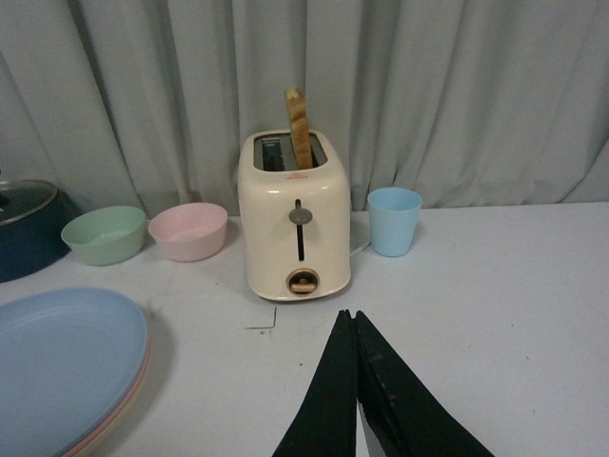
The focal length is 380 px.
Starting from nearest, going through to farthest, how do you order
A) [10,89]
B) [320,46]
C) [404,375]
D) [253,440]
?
[404,375], [253,440], [320,46], [10,89]

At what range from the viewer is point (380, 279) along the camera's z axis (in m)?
0.527

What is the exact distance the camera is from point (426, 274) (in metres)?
0.536

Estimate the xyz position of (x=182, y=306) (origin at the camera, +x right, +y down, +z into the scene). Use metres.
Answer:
(-0.159, 0.095, 0.491)

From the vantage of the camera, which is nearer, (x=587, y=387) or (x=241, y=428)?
(x=241, y=428)

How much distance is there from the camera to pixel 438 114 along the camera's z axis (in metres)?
0.573

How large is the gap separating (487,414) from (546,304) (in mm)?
201

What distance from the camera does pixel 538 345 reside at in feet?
1.372

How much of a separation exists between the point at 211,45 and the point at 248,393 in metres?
0.438

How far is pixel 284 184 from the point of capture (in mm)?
402

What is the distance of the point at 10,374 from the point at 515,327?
56.2 cm

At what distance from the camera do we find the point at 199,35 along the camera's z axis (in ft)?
1.629

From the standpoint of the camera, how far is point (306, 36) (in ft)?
1.633

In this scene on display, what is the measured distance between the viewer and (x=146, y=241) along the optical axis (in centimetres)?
63.5

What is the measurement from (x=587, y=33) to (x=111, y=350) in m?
0.733

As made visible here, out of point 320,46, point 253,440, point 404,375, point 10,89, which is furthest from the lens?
point 10,89

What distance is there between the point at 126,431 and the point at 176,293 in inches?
7.79

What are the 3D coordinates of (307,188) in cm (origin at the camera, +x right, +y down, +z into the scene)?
(0.3, -4.7, 40.2)

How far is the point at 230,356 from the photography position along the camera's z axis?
0.415 meters

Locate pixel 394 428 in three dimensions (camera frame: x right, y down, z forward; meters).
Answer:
(0.015, 0.034, 0.064)

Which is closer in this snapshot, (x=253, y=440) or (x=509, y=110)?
(x=253, y=440)

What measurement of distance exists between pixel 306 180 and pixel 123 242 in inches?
12.76
